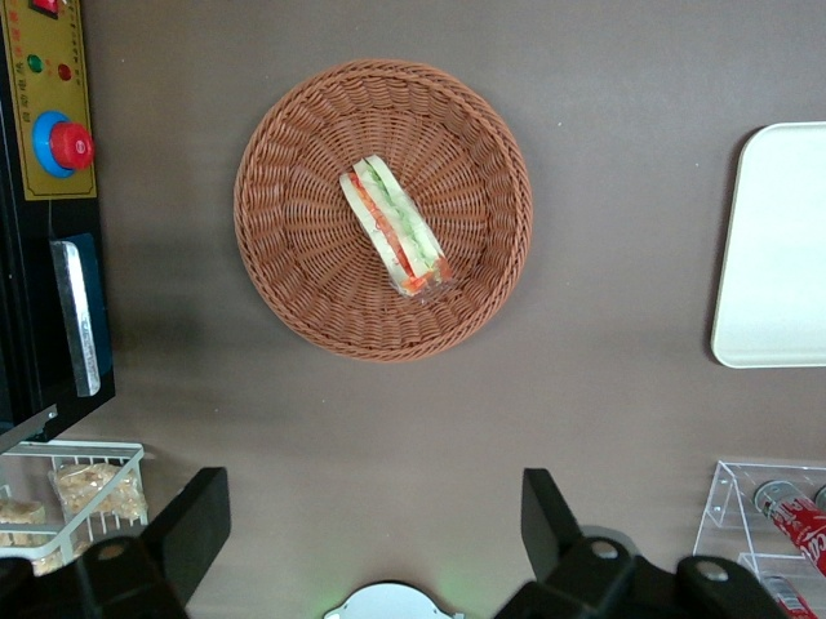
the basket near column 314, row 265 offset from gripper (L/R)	9.7 cm left
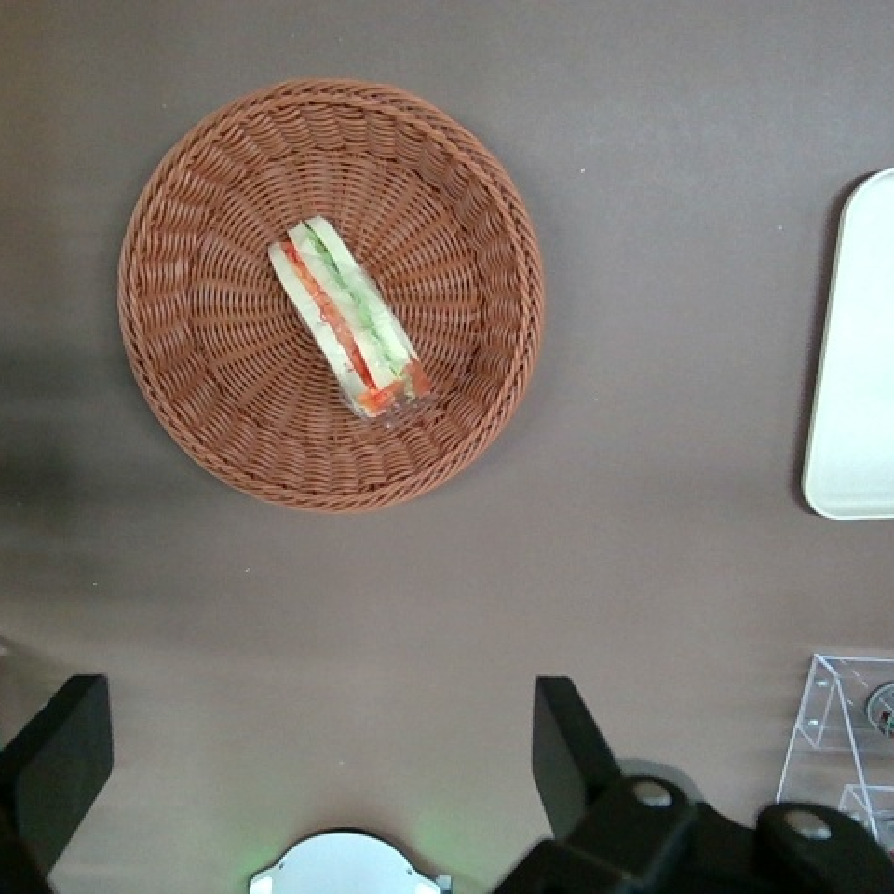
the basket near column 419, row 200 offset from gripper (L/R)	4.2 cm right
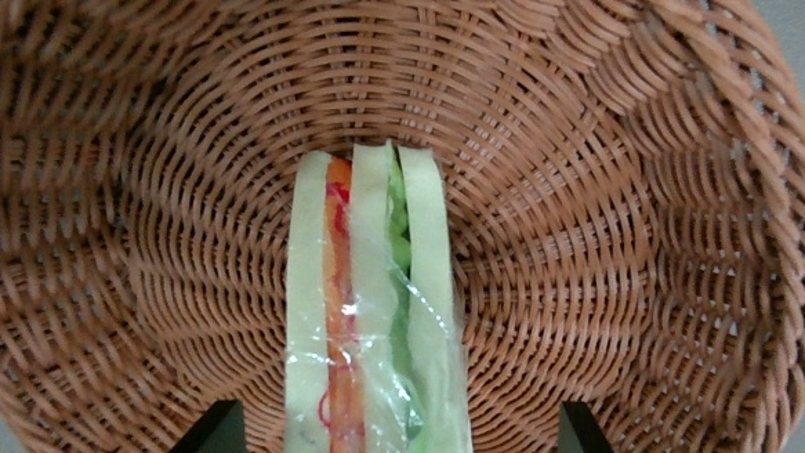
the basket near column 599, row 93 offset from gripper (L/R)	6.3 cm right
